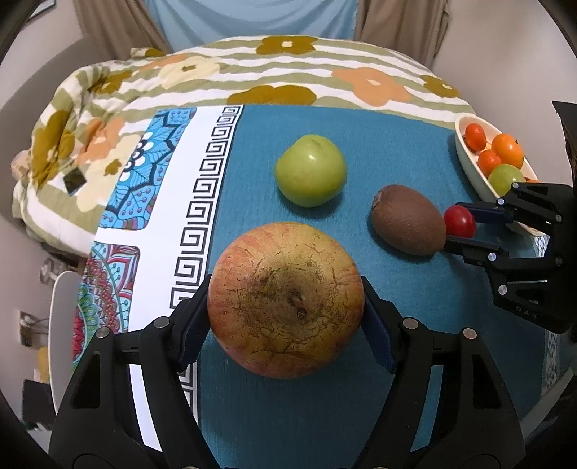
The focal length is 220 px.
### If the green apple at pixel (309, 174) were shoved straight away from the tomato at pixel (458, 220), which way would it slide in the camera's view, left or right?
left

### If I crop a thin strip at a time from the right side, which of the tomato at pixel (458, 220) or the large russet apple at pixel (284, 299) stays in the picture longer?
the large russet apple

